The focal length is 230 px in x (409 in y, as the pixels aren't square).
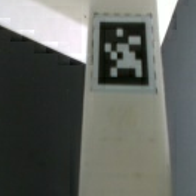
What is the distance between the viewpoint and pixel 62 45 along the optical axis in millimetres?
184

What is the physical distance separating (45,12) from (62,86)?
0.071 metres

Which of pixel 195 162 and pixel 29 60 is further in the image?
pixel 195 162

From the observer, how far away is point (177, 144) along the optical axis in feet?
0.874

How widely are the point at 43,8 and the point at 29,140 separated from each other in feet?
0.419

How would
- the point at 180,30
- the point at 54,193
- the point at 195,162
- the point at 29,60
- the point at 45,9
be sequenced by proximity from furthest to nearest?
1. the point at 54,193
2. the point at 195,162
3. the point at 29,60
4. the point at 180,30
5. the point at 45,9

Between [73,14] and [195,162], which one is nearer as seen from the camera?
[73,14]

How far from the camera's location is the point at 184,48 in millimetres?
213

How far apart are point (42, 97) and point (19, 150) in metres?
0.063

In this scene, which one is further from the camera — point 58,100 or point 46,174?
point 46,174

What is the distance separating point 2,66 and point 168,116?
17.1 centimetres

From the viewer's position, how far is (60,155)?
0.931ft

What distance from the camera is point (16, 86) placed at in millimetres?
242

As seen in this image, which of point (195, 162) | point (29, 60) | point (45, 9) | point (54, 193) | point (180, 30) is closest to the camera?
point (45, 9)

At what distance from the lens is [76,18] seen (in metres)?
0.177

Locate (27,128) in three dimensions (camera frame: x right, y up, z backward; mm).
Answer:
(-79, -19, -266)

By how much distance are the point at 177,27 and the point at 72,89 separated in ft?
0.349

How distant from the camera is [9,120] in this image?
10.38 inches

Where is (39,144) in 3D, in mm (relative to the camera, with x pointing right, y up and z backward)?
(-69, -31, -278)

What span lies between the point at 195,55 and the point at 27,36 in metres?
0.147

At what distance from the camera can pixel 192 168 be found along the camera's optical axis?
11.12 inches

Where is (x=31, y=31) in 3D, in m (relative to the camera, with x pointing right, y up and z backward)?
(-0.049, 0.028, -0.180)

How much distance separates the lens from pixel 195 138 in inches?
10.26
